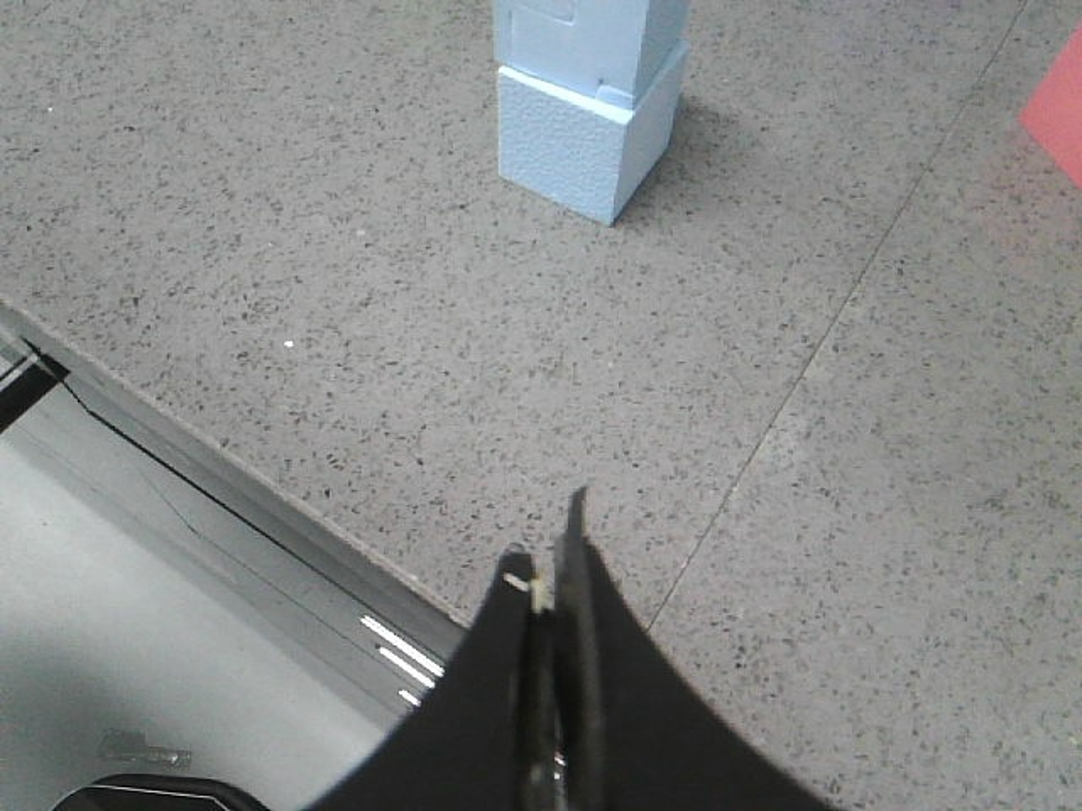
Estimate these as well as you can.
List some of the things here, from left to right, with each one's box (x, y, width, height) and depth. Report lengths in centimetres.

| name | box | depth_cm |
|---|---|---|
| light blue box | [494, 0, 194, 110] | 31.1 |
| light blue box | [499, 41, 189, 184] | 34.9 |
| red object | [1021, 25, 61, 163] | 40.3 |

